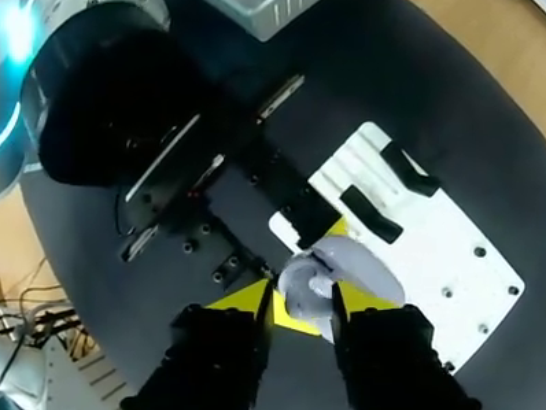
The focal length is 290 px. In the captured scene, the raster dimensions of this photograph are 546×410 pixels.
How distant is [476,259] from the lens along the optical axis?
0.269 meters

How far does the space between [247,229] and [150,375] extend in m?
0.258

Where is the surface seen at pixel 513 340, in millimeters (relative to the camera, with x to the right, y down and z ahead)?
(307, 195, 256)

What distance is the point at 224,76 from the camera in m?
0.331

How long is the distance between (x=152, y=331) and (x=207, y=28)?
40.7cm

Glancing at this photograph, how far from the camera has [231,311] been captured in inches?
4.04

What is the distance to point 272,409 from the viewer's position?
30.2 cm

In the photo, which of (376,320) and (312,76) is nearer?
(376,320)

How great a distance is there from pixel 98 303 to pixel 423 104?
502 millimetres

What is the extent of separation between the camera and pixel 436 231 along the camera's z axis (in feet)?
0.914

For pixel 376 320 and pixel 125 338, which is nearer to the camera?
pixel 376 320

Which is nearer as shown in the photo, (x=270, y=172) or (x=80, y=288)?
(x=270, y=172)

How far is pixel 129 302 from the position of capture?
0.335m

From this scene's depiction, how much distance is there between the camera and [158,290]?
1.078 ft

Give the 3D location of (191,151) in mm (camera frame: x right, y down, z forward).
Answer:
(-37, -23, 126)

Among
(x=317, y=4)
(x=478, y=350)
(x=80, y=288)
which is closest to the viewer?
(x=478, y=350)

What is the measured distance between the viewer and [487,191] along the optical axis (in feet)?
0.903

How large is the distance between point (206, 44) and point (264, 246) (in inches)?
10.58

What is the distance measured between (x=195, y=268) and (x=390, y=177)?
0.239m

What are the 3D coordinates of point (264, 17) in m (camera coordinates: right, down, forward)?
(-0.016, -0.205, 0.272)

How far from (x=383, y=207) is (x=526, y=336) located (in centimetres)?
29.1

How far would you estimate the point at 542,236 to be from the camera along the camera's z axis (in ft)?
0.843

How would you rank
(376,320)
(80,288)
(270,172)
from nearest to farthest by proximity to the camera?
1. (376,320)
2. (270,172)
3. (80,288)
